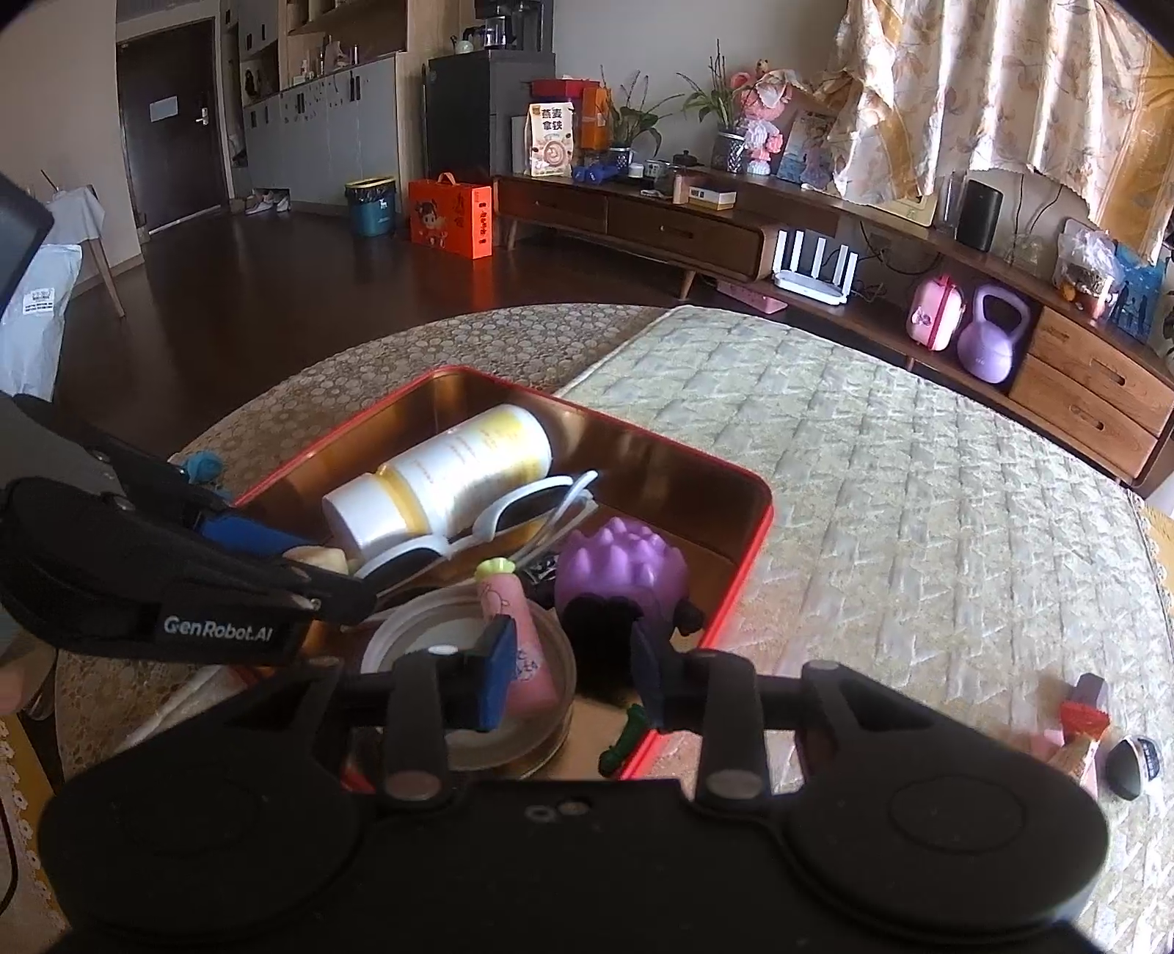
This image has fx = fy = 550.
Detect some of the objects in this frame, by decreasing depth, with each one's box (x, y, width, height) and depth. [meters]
1. blue trash bin: [345, 177, 51, 60], 2.294 m
2. orange cardboard box: [409, 173, 84, 86], 2.019 m
3. orange cardboard box: [579, 86, 32, 65], 1.805 m
4. white wireless router: [773, 230, 86, 76], 1.469 m
5. purple kettlebell: [958, 285, 73, 100], 1.128 m
6. black cylindrical speaker: [955, 179, 48, 73], 1.104 m
7. red rectangular tray: [238, 367, 535, 411], 0.238 m
8. white sunglasses: [355, 470, 244, 125], 0.235 m
9. white plastic bottle: [324, 404, 229, 157], 0.229 m
10. purple toy figure: [555, 517, 148, 174], 0.191 m
11. pink tube: [475, 558, 83, 160], 0.167 m

